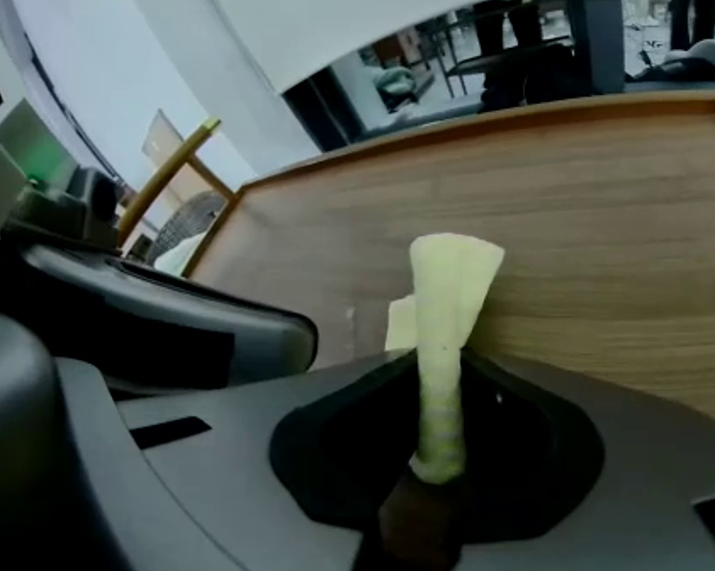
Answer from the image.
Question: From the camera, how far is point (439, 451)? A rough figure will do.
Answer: 10 centimeters or so.

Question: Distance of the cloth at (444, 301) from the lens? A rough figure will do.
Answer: Roughly 10 centimeters from the viewpoint.

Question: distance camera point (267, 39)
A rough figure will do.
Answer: That's 53 centimeters.

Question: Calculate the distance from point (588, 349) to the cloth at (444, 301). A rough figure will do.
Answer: About 6 centimeters, straight-line.

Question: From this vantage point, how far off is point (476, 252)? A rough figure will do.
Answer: Depth: 10 centimeters.

